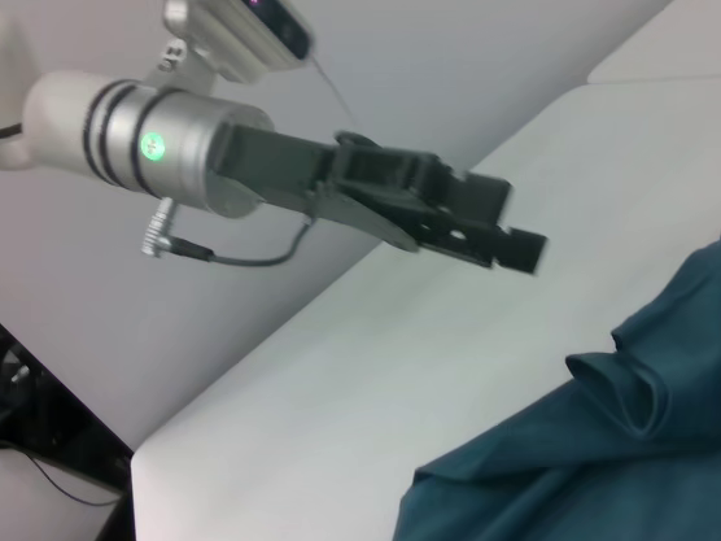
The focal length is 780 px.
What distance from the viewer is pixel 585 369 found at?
0.400 meters

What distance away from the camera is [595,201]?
1.962ft

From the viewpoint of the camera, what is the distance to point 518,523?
0.364 meters

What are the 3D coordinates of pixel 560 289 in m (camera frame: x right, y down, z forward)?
(0.136, 0.013, 0.529)

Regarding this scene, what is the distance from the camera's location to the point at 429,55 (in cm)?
84.3

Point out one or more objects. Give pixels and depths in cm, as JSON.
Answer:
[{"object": "shirt", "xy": [607, 489], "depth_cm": 34.7}]

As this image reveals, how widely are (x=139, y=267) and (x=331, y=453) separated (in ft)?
1.087

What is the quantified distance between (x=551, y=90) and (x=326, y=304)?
1.180 feet

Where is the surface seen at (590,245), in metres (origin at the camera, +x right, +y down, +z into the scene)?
(0.162, -0.017, 0.552)

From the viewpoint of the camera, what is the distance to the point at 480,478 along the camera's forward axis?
0.400 metres

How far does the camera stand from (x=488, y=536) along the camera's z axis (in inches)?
14.40

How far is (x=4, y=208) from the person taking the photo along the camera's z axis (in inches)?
28.48

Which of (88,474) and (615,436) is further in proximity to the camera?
(88,474)

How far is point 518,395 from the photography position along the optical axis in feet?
1.530

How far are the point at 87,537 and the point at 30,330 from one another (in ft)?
4.109

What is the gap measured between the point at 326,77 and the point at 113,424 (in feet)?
1.360

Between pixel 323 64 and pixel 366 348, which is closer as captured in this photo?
pixel 366 348

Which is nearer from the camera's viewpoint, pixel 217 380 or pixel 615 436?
pixel 615 436
